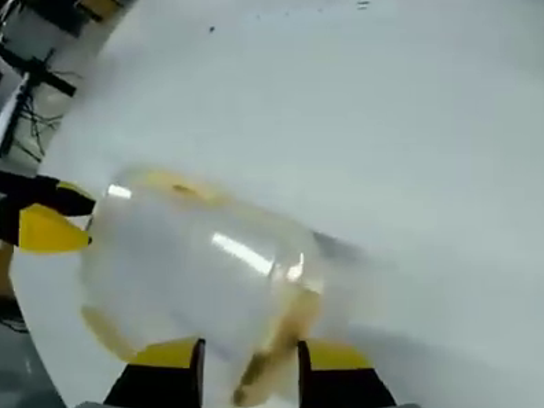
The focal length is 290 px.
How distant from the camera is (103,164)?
36.4cm

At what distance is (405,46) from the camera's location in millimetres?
204

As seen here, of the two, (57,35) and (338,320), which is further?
(57,35)

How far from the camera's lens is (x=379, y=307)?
15.9cm

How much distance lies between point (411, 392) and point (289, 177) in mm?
170

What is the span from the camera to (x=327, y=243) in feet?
0.615

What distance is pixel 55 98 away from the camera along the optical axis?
2749 millimetres

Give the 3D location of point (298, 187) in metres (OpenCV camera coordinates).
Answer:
(0.019, -0.012, 0.210)

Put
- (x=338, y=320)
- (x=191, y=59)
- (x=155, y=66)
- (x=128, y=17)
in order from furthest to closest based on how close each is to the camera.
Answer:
(x=128, y=17) > (x=155, y=66) > (x=191, y=59) > (x=338, y=320)

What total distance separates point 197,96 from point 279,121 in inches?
4.81

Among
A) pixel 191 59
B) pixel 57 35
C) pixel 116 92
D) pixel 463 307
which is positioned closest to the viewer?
pixel 463 307

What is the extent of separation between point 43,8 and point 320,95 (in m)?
6.183

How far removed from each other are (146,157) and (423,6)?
344 millimetres

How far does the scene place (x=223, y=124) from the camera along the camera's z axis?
268mm

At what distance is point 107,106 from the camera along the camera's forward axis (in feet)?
1.413

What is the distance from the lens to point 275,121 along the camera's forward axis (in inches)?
9.46

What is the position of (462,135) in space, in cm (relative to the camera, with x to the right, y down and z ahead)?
(13.1, -4.7, 16.4)

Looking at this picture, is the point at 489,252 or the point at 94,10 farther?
the point at 94,10

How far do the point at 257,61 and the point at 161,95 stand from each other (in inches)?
5.77

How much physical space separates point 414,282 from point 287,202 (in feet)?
0.340

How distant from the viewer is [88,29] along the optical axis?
406.4 centimetres

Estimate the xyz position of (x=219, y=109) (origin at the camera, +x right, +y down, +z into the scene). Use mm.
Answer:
(-52, -96, 279)

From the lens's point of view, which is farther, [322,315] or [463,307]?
[322,315]
